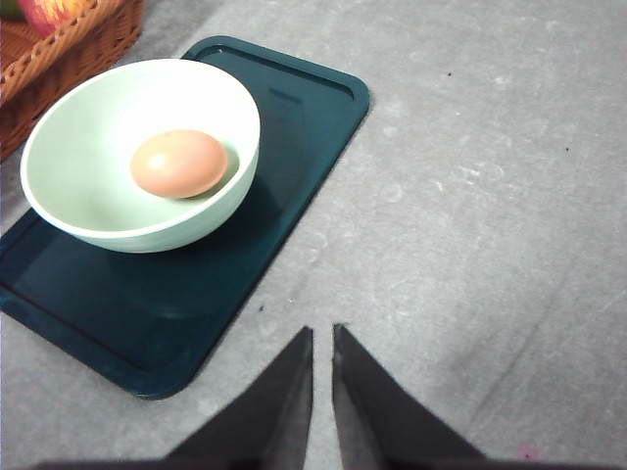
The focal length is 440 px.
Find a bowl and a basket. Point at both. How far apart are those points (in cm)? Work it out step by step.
Bowl: at (89, 196), depth ≈ 27.3 cm
Basket: at (79, 50), depth ≈ 32.7 cm
Difference in the image plane ≈ 11.8 cm
Depth difference = 32.7 - 27.3 = 5.4 cm
Total distance = √(difference in the image plane² + depth difference²) = √(11.8² + 5.4²) = 13.0 cm
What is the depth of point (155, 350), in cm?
24.8
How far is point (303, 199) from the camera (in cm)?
29.2
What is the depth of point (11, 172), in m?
0.32
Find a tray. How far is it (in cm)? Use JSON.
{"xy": [295, 128], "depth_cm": 32.8}
